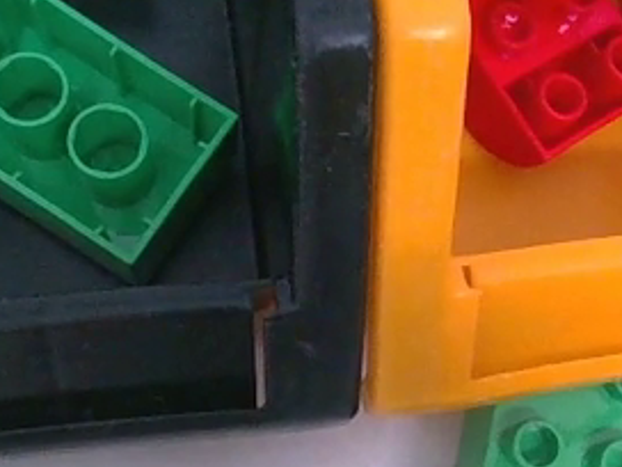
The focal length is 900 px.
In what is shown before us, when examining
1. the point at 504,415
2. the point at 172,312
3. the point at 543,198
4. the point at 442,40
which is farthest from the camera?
the point at 543,198

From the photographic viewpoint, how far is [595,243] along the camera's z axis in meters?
0.135

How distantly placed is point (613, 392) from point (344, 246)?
0.066 meters

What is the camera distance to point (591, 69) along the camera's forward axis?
17.0 cm

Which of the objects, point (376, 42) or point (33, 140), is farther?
point (33, 140)

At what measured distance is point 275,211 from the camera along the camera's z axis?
0.140 meters

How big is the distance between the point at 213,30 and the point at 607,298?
0.096m

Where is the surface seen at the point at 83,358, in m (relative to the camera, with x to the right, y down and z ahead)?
(-0.032, 0.018, 0.128)

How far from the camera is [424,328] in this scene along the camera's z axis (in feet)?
0.423

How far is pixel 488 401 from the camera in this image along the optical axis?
0.142 metres

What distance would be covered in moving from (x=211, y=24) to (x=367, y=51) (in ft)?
0.290

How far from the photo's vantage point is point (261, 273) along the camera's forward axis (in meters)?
0.168

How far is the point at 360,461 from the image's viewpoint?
0.168 metres

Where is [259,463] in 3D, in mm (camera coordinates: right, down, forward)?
(-10, 43, 166)

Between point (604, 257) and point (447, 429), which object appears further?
point (447, 429)

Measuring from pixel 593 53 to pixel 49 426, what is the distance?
11.9cm

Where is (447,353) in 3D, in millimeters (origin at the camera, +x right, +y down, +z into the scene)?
(20, 18, 133)

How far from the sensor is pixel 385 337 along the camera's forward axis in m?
0.129

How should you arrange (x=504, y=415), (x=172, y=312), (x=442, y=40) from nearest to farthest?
(x=442, y=40) → (x=172, y=312) → (x=504, y=415)

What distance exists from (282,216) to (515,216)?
68 millimetres

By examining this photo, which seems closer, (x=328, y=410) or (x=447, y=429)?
(x=328, y=410)

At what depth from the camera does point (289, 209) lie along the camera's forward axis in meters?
0.123

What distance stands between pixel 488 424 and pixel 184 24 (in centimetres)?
9.9
